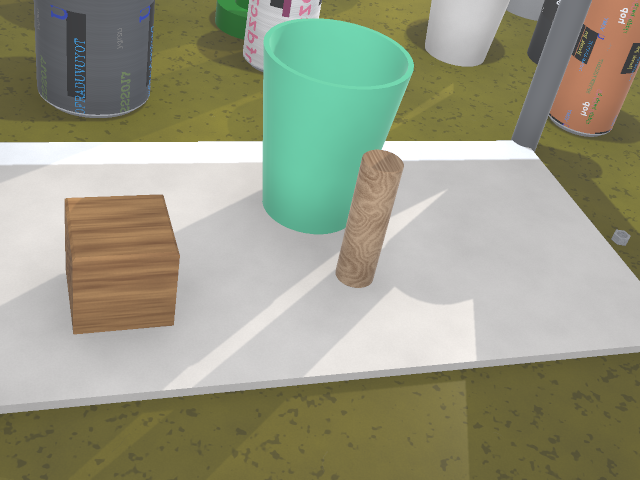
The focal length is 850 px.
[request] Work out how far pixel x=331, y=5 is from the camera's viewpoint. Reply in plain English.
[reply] It's about 30.3 inches away.
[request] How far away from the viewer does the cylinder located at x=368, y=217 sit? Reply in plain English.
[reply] About 16.9 inches.
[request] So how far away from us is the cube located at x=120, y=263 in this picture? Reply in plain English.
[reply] 14.8 inches.
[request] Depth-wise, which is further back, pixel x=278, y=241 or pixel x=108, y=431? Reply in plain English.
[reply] The farther one is pixel x=278, y=241.
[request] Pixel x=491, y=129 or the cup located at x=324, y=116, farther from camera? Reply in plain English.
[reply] Pixel x=491, y=129, I'd say.
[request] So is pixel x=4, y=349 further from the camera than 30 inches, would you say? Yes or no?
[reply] no
